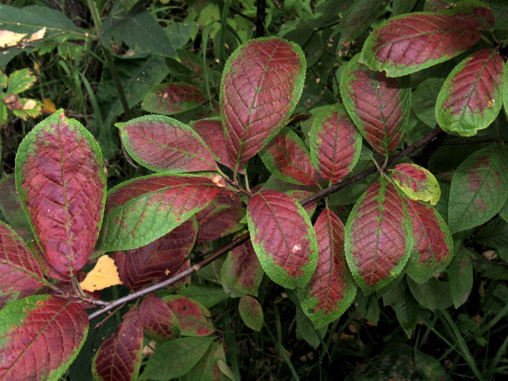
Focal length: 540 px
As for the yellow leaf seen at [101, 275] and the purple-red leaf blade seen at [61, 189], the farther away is the yellow leaf.
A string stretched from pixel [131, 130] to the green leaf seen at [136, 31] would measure 20 cm.
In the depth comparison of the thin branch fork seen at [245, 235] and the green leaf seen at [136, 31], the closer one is the thin branch fork.
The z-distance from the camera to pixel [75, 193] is 26 cm.
